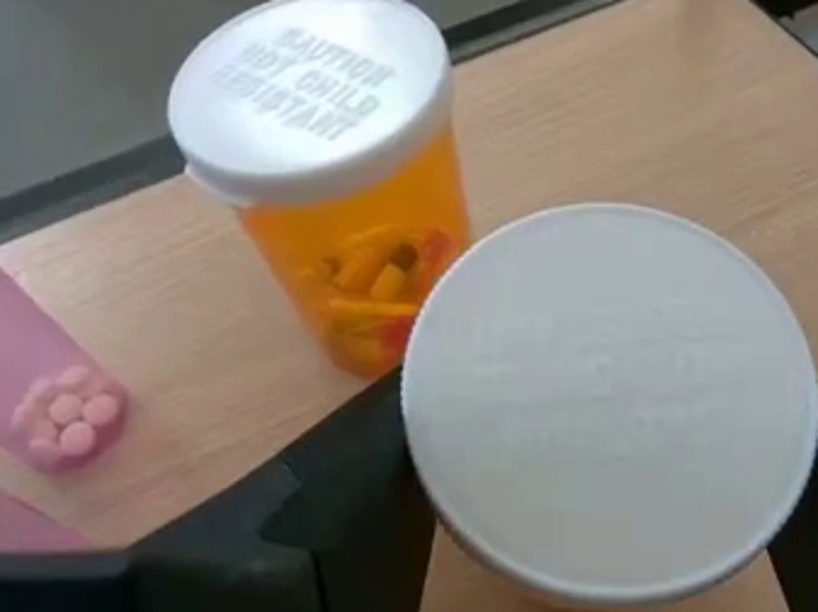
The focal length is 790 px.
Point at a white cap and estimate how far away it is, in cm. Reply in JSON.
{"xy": [608, 377], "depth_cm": 7.8}
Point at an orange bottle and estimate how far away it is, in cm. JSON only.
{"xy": [311, 129], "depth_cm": 11.6}
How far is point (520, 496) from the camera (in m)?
0.073
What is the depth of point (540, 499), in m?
0.072
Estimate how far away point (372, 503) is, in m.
0.071
